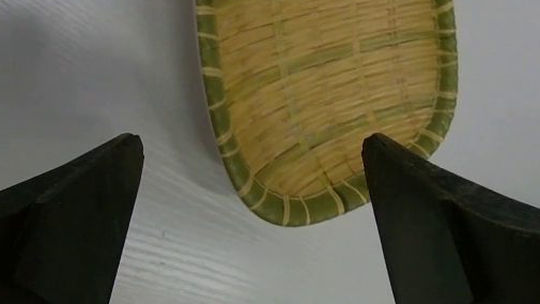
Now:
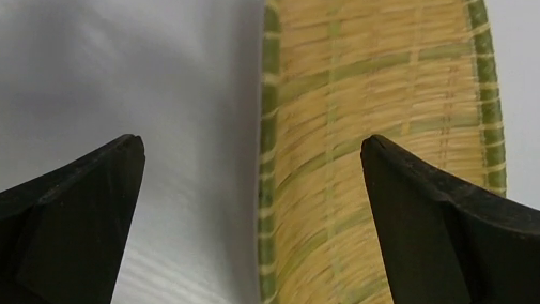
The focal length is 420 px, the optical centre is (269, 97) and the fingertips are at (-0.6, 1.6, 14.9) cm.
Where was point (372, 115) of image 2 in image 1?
out of view
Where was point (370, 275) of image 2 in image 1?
[329, 121]
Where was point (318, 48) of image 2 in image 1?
out of view
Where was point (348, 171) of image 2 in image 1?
[295, 9]
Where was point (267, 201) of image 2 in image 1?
[206, 1]
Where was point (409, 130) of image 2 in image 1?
out of view
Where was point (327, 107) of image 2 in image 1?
out of view
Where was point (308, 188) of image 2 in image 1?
[254, 16]
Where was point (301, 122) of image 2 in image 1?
out of view
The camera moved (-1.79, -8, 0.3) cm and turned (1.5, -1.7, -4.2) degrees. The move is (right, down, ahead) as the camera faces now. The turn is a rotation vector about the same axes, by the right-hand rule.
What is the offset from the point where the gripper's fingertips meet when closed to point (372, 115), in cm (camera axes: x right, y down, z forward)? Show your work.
Same point in image 1: out of view, so can't triangulate
Depth ≈ 21.8 cm
Right of the camera = (x - centre x) × depth / focal length = (372 - 269) × 21.8 / 420 = 5.3 cm
Down from the camera = (y - centre y) × depth / focal length = (115 - 97) × 21.8 / 420 = 0.9 cm
From the fingertips = (right, down, depth) - fingertips = (5.3, 0.9, 21.8) - (-0.6, 1.6, 14.9) = (5.9, -0.7, 6.9) cm
Would the fingertips close on that exact spot? no
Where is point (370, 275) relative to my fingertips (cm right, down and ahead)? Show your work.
Same point in image 1: (329, 121)
Lens distortion: small
With the camera's turn undone = (329, 121) rotated by (-1.5, 1.7, 4.2) degrees = (340, 137)
Parallax in y = 137 - 275 = -138 px
Pixels from centre = 137 - 97 = 40 px
Depth = (focal length × move down - pixels from centre × move ahead) / parallax = (420 × (-8) - 40 × 0.3) / (-138) = (-3360 - 12) / (-138) = -3372 / (-138) = 24.4 cm
Right of the camera ≈ 5.9 cm
Down from the camera ≈ 10.5 cm
From the fingertips = (right, down, depth) - fingertips = (5.9, 10.5, 24.4) - (-0.6, 1.6, 14.9) = (6.5, 8.9, 9.5) cm
Would the fingertips close on that exact spot? no
